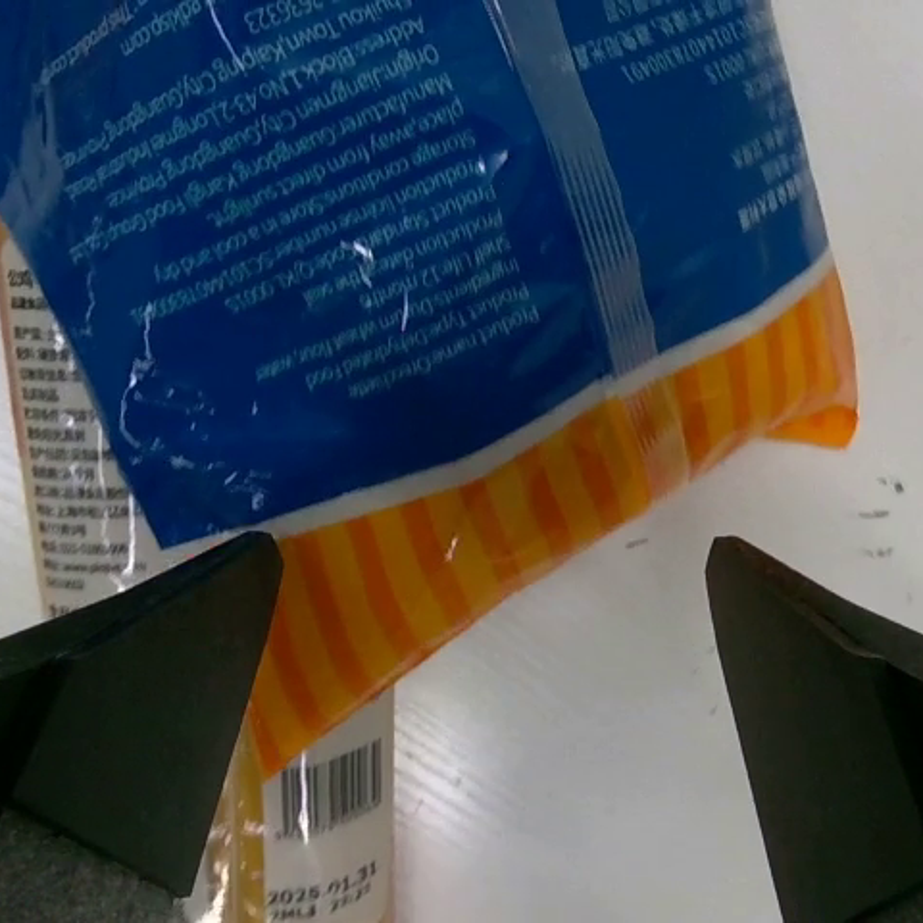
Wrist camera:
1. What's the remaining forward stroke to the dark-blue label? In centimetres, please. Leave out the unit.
3.3
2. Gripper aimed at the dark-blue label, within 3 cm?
No
